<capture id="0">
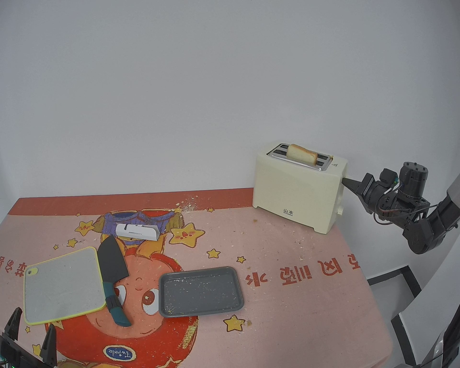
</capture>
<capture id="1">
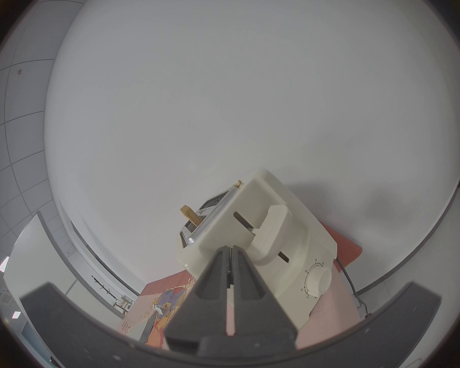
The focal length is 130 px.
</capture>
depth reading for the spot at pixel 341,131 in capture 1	18.7 centimeters
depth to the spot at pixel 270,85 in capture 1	18.9 centimeters
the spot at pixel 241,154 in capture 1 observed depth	25.3 centimeters
